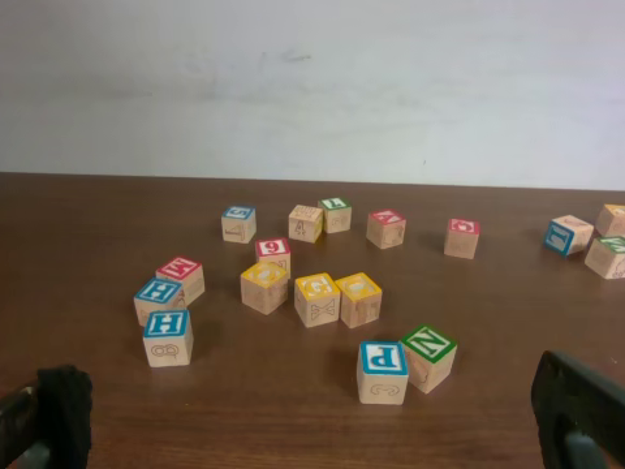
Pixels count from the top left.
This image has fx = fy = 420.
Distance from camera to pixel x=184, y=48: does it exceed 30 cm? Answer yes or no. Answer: Yes
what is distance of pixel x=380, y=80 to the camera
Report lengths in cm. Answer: 54.5 cm
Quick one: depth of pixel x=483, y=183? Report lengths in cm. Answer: 61.5 cm
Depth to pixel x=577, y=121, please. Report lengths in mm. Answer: 569 mm
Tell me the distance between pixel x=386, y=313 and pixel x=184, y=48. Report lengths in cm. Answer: 41.0 cm
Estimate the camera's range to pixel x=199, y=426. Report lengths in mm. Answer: 268 mm
